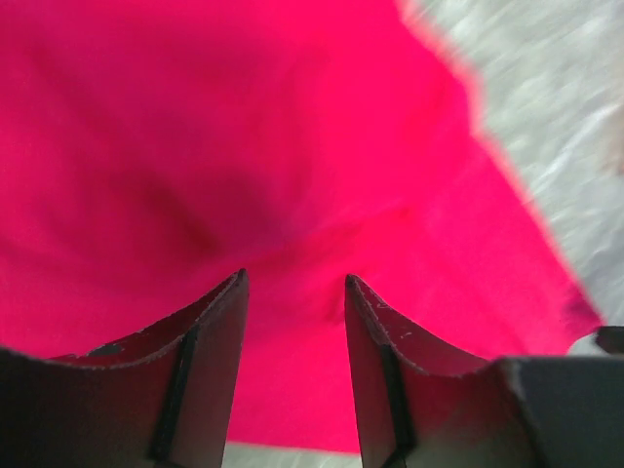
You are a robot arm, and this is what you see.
[request] Can you tell how far the point at column 56, row 73 is from the camera? In cm, please. Answer in JSON.
[reply] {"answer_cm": 13.3}
[request] Along the viewing direction, how far away is the point at column 72, row 203? In cm, please. Answer in JSON.
[reply] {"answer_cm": 14.6}
[request] Estimate the distance from the camera to the point at column 622, row 266. In cm, please. Answer in JSON.
[reply] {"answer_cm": 53.6}
[request] Between the point at column 72, row 203 and the point at column 99, row 59, how far is it? In cm, please. Answer in JSON.
[reply] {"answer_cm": 5.5}
[request] I'm trying to figure out if the point at column 289, row 130 or the point at column 582, row 215 is closer to the camera. Which? Answer in JSON.
[reply] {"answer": "point at column 289, row 130"}
[request] The point at column 99, row 59 — depth? In cm, please. Answer in JSON.
[reply] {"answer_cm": 13.9}
[request] How far does the camera sit from the point at column 622, row 208? In cm, please. Answer in JSON.
[reply] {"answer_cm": 46.8}
